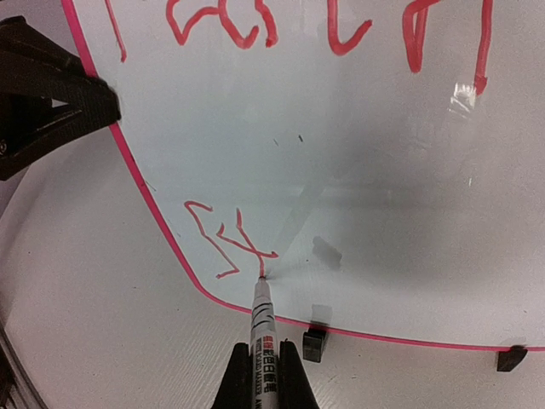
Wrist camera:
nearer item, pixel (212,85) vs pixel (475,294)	pixel (212,85)
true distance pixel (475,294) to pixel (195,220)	14.7cm
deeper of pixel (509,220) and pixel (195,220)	pixel (195,220)
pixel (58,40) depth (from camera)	35.0cm
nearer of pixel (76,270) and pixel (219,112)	pixel (219,112)
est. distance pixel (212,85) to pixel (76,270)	30.7cm
